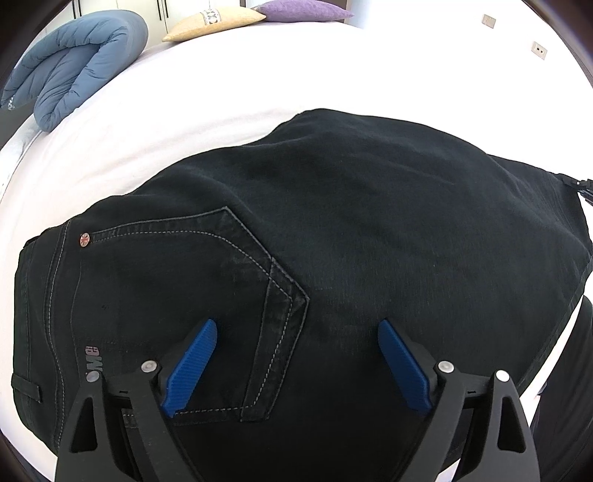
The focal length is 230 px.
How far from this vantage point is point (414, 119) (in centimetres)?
23.4

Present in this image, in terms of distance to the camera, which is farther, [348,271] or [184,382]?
[348,271]

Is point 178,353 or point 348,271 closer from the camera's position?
point 178,353

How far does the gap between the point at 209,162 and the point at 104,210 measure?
0.102 metres

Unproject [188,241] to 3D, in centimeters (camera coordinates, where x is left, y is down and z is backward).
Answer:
(6.6, -0.8, -12.8)

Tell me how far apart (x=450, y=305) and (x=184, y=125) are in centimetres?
30.8

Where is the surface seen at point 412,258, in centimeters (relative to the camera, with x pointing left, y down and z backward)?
(-6.7, 0.2, -11.9)

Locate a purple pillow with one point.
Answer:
(307, 9)

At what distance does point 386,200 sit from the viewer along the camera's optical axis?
13.2cm

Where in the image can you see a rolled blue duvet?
[81,62]

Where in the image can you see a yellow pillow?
[219, 20]

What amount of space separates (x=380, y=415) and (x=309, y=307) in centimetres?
7.1

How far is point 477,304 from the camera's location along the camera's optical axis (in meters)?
0.105

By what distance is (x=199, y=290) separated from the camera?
0.393 ft

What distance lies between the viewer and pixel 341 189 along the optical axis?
0.448 feet

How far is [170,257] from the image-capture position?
126mm

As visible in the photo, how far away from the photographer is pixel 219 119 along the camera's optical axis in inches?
8.46

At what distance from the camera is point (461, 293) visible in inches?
4.31

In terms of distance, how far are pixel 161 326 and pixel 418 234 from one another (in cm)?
16.4

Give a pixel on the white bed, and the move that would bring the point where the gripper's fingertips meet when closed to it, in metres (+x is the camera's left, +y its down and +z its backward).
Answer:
(222, 92), offset (0.102, -0.258, -0.113)
